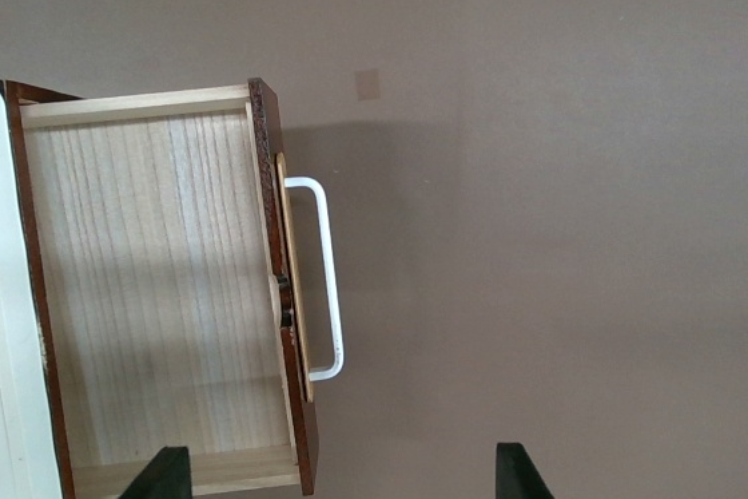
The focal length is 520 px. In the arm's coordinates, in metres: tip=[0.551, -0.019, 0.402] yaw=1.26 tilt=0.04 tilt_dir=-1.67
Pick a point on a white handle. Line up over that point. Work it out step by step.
White handle: pixel (339, 341)
Going straight down, the gripper lands at: (378, 245)
Offset right in the image: about -0.030 m
Offset up in the image: about -0.064 m
Image right, in the arm's axes = (cos(yaw), sin(yaw)) = (cos(1.26), sin(1.26)) = (0.306, 0.952)
Image up, in the arm's axes = (-sin(yaw), cos(yaw)) = (-0.952, 0.306)
Move = offset right * image right + offset up * image up = -0.030 * (0.306, 0.952) + (-0.064) * (-0.952, 0.306) = (0.052, -0.048) m
New position = tip + move = (0.551, -0.019) + (0.052, -0.048) = (0.603, -0.067) m
Length of the move = sqrt(0.052^2 + (-0.048)^2) = 0.071 m
Lined up before moving (within 0.02 m)? 0.071 >= 0.02, so no
